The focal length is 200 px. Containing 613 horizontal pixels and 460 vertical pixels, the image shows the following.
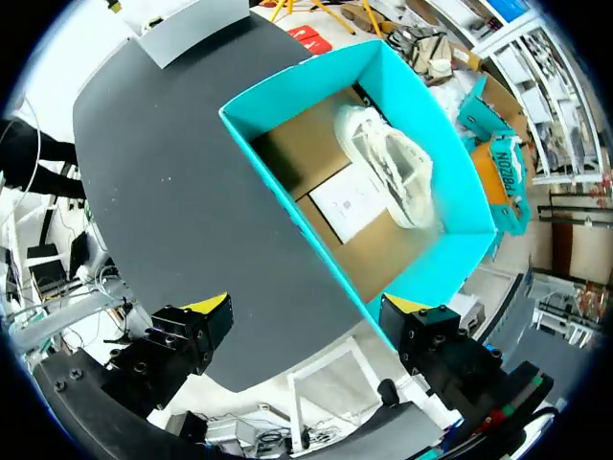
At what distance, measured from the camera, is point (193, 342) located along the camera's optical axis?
0.216ft

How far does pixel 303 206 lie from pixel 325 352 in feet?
3.990

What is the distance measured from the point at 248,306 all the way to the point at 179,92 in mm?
491

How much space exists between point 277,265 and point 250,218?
0.098 meters

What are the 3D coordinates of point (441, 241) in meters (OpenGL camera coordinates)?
(0.291, -0.031, -0.374)

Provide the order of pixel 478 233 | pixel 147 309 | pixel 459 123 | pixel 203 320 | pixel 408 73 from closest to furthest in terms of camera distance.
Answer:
pixel 203 320 → pixel 408 73 → pixel 478 233 → pixel 147 309 → pixel 459 123

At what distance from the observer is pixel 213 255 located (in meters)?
0.346

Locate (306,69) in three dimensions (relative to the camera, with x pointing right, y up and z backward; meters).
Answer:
(-0.001, 0.211, -0.210)

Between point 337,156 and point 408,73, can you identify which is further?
point 337,156

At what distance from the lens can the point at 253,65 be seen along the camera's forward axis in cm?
33.0

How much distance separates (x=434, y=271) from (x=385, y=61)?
1.269ft

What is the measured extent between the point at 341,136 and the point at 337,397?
1.832 meters

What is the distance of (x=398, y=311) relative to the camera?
8.9 cm

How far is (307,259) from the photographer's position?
369 mm

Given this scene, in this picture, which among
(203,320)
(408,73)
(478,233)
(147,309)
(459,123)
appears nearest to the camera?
(203,320)

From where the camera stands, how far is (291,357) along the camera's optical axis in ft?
1.241

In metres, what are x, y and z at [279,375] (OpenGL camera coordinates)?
(-0.204, -1.049, -1.151)

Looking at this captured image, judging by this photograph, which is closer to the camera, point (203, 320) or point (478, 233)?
point (203, 320)

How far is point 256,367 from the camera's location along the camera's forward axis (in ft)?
1.214

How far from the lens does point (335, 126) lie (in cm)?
34.3

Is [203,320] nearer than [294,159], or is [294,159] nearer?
[203,320]

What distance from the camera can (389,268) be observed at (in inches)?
15.19

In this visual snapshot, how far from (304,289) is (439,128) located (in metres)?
0.377
